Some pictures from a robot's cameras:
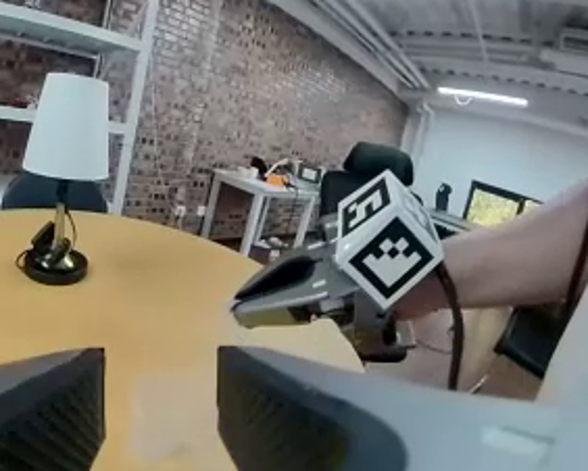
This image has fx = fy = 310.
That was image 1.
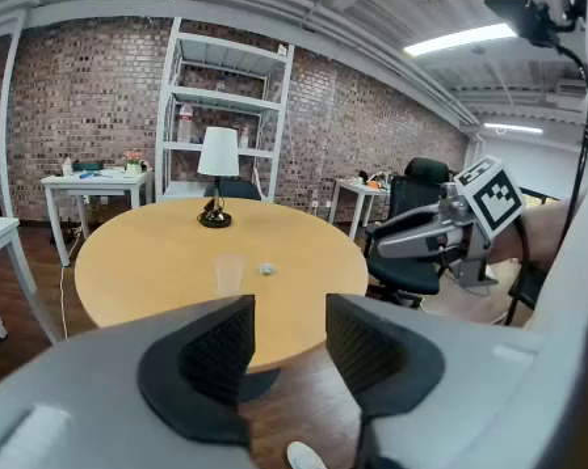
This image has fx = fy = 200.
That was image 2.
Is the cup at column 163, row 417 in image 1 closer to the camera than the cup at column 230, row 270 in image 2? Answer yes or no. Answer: yes
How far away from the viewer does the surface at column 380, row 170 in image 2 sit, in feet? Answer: 10.6
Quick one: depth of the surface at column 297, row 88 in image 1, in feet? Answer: 11.1
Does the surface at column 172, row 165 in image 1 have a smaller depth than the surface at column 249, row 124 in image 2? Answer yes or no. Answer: no
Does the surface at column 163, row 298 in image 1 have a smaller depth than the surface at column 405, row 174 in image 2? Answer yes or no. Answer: yes
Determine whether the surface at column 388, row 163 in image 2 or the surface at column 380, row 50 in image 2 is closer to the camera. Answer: surface at column 380, row 50 in image 2
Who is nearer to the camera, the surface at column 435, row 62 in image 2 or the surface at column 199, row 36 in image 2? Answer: surface at column 199, row 36 in image 2
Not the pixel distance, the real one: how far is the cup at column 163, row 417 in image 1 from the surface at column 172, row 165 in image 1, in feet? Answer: 7.8
